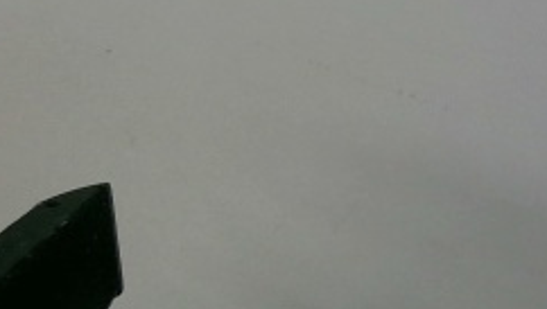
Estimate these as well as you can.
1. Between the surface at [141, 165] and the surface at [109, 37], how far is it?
10.2cm
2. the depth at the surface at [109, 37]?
26.5cm
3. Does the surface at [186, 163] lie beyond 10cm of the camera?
Yes
